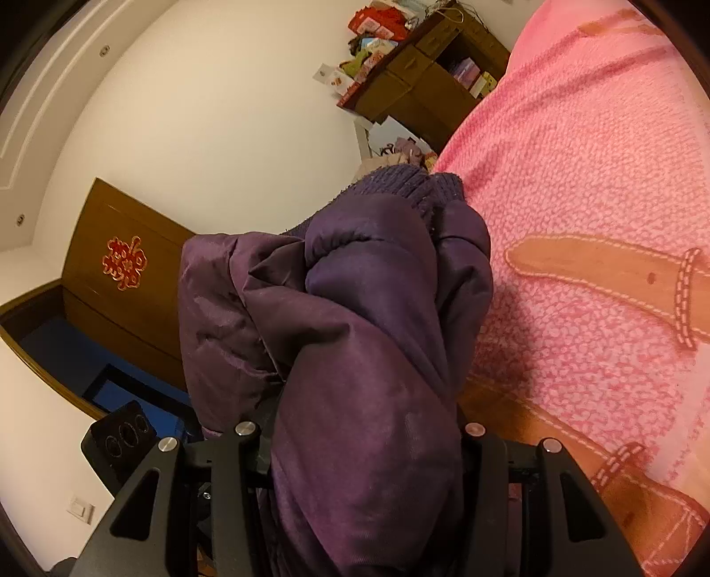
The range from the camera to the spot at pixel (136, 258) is 100 cm.
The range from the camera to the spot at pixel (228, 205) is 130 cm.
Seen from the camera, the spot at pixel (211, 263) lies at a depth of 11 cm.
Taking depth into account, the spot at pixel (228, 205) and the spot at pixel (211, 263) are 146 cm apart.
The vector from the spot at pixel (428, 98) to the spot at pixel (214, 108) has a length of 114 cm.
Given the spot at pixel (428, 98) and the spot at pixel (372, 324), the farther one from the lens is the spot at pixel (428, 98).
